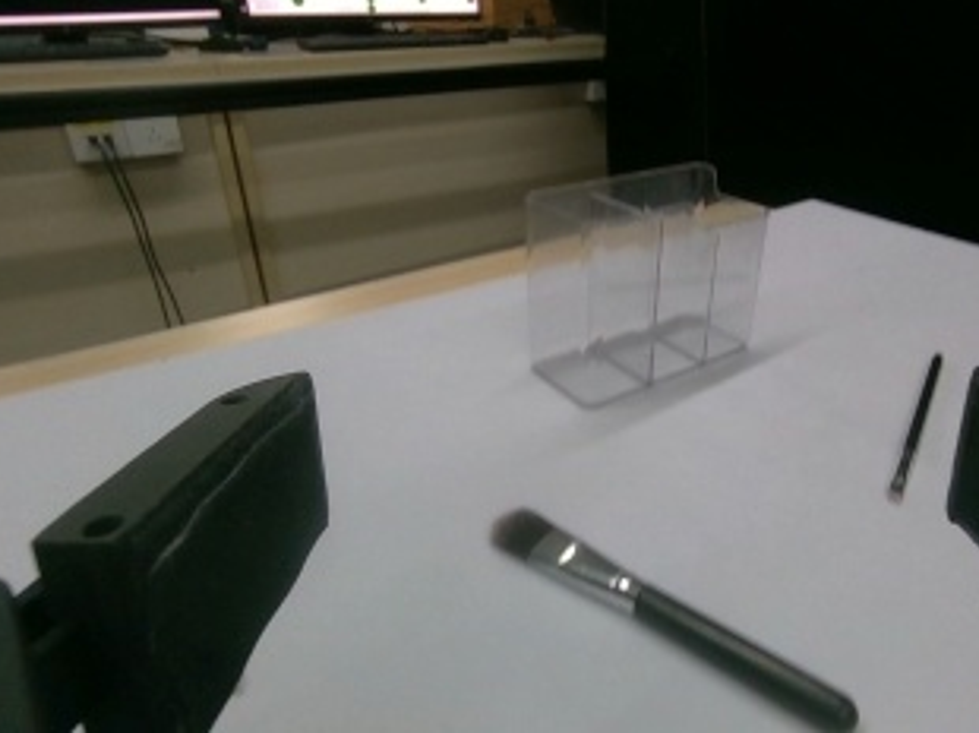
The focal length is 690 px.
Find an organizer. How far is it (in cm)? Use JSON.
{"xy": [645, 244], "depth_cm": 33.1}
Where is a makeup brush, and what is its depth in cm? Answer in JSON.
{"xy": [525, 535], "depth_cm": 27.1}
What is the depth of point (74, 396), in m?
0.360
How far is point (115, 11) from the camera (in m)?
1.437
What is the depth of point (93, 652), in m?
0.058
